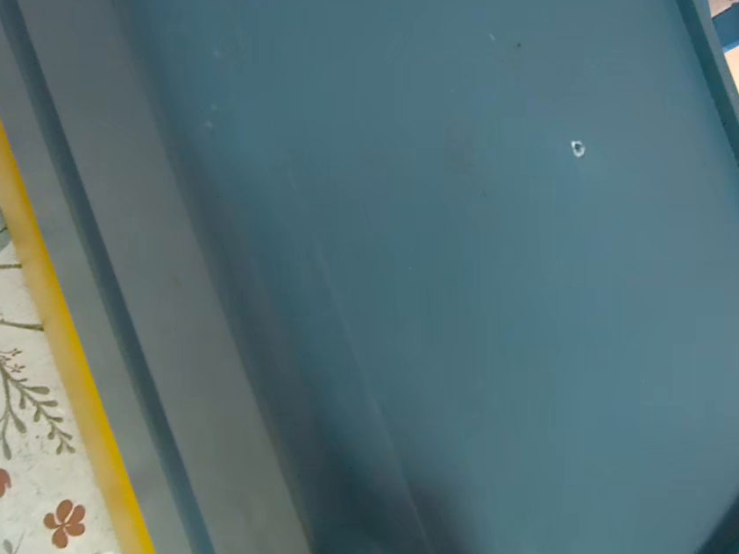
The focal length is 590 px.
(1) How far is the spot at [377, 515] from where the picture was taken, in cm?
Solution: Close to 8.9 centimeters.
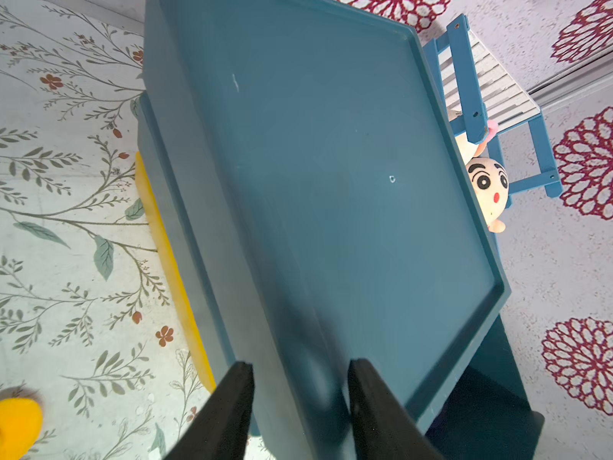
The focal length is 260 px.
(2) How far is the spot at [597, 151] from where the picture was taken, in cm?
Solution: Close to 53.0 centimeters.
